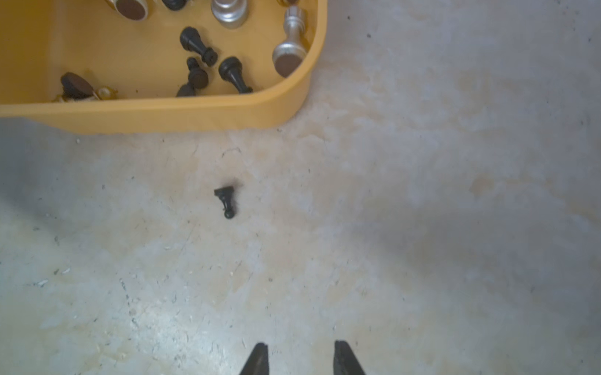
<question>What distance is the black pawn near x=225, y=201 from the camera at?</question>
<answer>0.194 m.</answer>
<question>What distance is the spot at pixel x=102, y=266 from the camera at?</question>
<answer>0.201 m.</answer>
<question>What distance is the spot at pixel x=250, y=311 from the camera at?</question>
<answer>0.190 m.</answer>
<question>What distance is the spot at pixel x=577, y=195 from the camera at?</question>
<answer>0.190 m.</answer>
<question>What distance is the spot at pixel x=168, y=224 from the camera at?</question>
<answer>0.203 m.</answer>
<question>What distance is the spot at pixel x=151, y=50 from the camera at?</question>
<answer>0.223 m.</answer>
